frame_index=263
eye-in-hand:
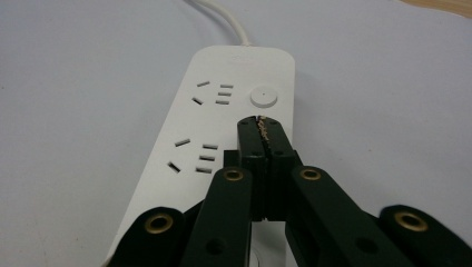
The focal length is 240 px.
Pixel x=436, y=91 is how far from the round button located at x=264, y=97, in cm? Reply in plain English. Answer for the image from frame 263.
That's roughly 13.7 centimetres.
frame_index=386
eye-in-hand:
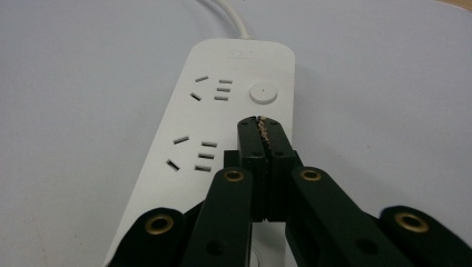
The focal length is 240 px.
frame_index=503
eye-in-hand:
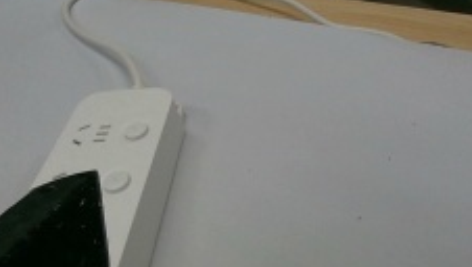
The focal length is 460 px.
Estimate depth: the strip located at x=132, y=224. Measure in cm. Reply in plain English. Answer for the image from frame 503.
I'd estimate 22.5 centimetres.
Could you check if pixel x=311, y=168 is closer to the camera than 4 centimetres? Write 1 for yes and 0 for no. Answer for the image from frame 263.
0
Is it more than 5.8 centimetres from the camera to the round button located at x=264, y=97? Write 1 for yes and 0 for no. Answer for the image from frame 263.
1
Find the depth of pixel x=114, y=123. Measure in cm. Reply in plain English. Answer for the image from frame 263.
The camera is 17.5 centimetres from pixel x=114, y=123.
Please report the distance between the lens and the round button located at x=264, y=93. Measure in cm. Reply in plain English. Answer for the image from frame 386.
I'd estimate 13.2 centimetres.
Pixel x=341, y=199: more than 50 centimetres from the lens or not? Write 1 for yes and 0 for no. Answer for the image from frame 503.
0
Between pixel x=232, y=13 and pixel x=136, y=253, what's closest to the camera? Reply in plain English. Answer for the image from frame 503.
Pixel x=136, y=253, by the look of it.
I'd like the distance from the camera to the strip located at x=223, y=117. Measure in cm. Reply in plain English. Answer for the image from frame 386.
The depth is 12.6 centimetres.
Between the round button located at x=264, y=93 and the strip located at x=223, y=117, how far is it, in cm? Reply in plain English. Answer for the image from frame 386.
Roughly 2.7 centimetres in a straight line.
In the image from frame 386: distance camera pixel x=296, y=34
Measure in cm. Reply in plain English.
Roughly 21.9 centimetres from the viewpoint.
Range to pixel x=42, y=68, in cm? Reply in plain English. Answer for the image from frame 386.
Depth: 20.9 centimetres.
